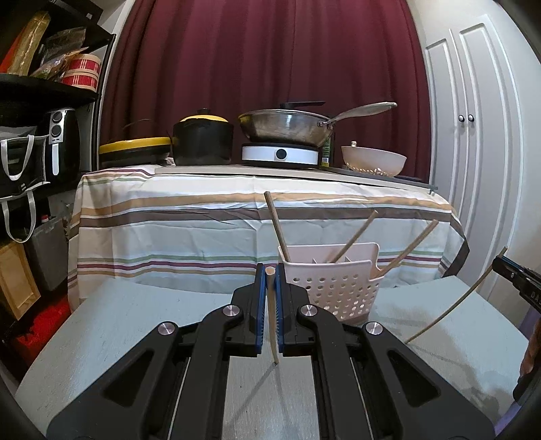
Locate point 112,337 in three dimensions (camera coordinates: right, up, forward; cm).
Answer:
(-27.2, -20.3, 23.5)

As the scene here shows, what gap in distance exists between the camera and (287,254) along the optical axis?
27.3 centimetres

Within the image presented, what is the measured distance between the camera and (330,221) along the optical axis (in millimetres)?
488

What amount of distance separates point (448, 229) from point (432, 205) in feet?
0.356

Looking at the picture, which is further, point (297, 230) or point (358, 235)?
point (297, 230)

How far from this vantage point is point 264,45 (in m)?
0.796

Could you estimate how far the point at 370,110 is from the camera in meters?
0.439

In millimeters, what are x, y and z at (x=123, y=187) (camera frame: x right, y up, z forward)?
(-408, 86, 469)

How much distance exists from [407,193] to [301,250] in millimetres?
408

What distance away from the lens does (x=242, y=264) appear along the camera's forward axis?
1.671 ft

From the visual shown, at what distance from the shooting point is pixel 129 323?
280 mm

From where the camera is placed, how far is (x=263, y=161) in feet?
1.930

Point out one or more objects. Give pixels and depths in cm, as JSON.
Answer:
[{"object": "wok", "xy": [287, 125], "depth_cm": 53.6}, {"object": "grey table", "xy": [118, 322], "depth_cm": 27.4}, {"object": "black pot", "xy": [203, 138], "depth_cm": 58.8}, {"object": "white bowl", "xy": [372, 159], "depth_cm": 54.7}, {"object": "striped cloth", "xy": [203, 229], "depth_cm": 48.2}, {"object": "white perforated utensil basket", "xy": [334, 284], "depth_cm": 28.9}]

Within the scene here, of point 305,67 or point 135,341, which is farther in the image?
point 305,67

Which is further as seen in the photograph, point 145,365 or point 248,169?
point 248,169

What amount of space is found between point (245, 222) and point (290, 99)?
0.716 meters

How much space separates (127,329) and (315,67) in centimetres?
119.8

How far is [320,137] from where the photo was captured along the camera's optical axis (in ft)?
1.927
